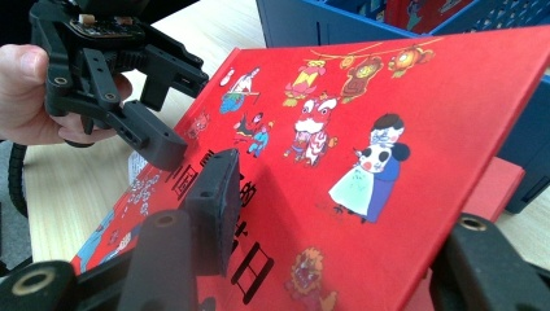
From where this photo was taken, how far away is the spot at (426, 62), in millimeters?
80 mm
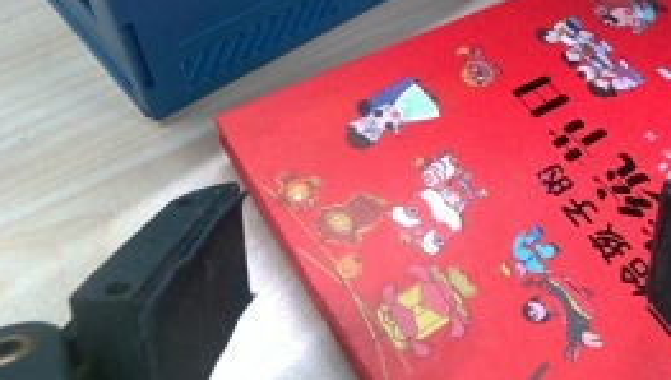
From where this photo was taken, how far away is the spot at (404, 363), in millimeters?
130 mm
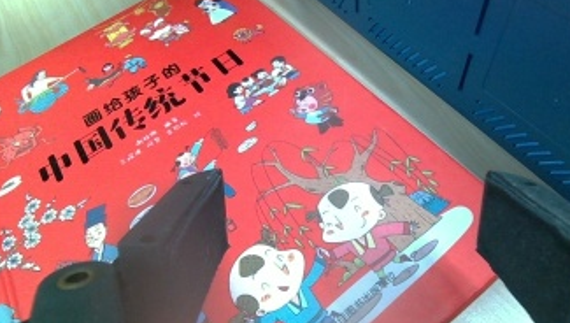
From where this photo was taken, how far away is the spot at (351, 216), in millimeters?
142 mm
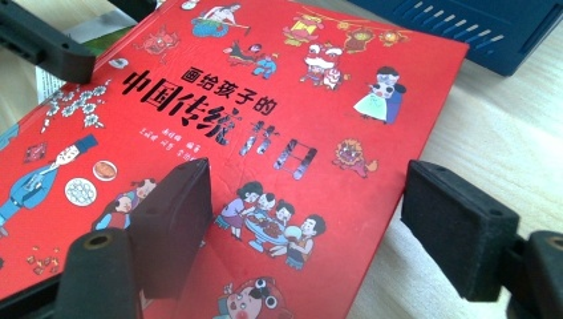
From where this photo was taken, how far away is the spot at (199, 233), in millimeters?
81 mm
